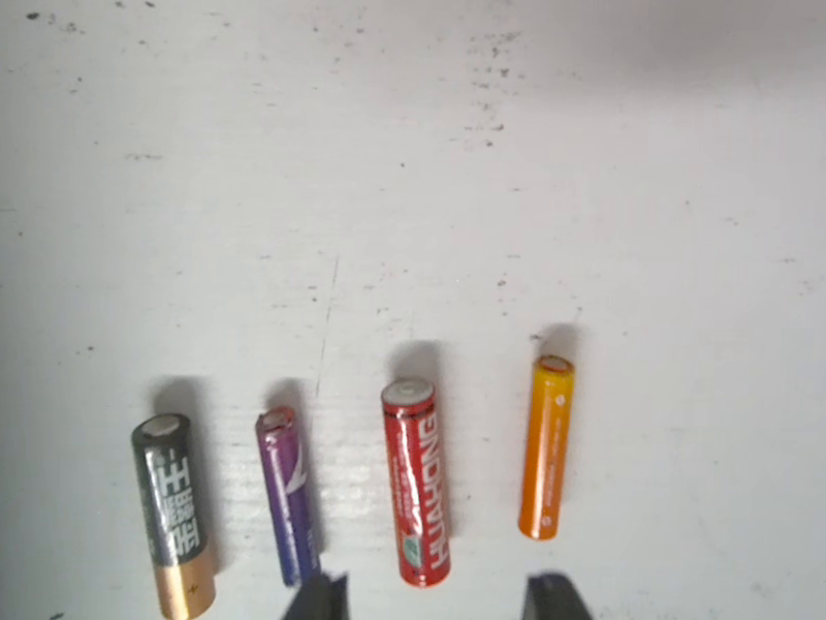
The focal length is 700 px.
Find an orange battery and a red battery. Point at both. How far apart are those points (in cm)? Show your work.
Orange battery: pixel (551, 399), depth ≈ 16.6 cm
Red battery: pixel (413, 442), depth ≈ 16.5 cm
Difference in the image plane ≈ 3.4 cm
Depth difference = 16.6 − 16.5 = 0.1 cm
Straight-line distance = √(difference in the image plane² + depth difference²) = √(3.4² + 0.1²) = 3.4 cm
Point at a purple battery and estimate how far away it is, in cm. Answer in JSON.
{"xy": [283, 456], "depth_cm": 17.0}
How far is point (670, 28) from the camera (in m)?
0.155
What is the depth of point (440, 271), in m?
0.168
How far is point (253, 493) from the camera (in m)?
0.183
